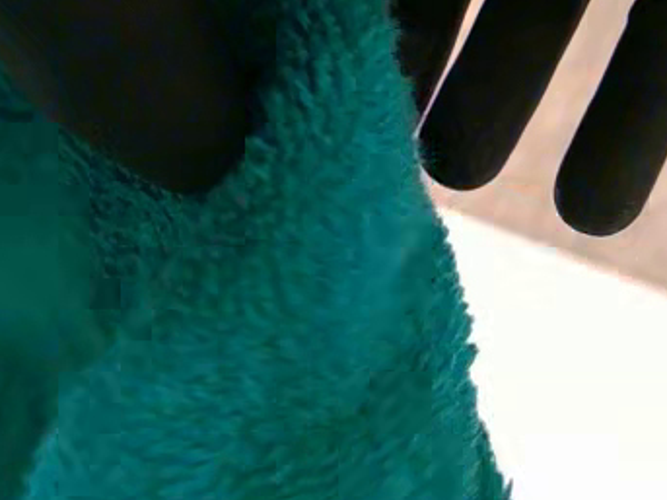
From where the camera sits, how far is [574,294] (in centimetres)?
48.2

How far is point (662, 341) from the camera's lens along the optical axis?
445 millimetres

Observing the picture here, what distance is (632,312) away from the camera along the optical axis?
0.474 meters

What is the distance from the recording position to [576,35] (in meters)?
0.598

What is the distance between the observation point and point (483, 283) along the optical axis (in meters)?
0.472

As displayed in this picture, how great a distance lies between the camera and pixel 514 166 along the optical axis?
0.656 meters

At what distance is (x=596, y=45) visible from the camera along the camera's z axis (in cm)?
59.2
